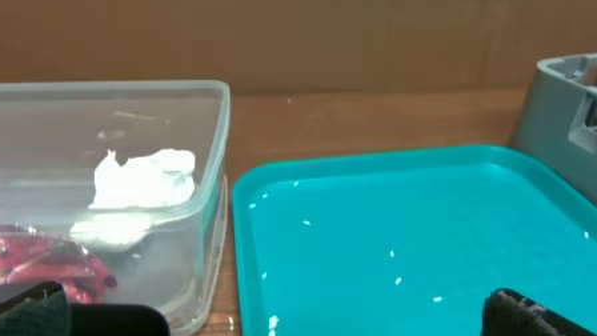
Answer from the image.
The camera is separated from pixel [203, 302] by 27.8 centimeters.
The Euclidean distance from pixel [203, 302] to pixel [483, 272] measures 20.3 centimeters.
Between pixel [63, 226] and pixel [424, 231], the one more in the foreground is pixel [63, 226].
